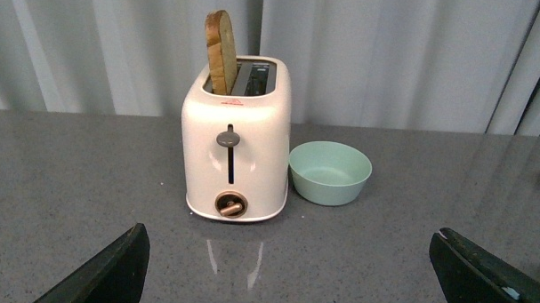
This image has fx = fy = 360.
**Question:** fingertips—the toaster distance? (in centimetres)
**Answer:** 28 centimeters.

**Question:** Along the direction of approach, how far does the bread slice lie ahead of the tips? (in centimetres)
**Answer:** 36 centimeters.

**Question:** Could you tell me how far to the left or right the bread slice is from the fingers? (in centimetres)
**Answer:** Left: 5 centimeters.

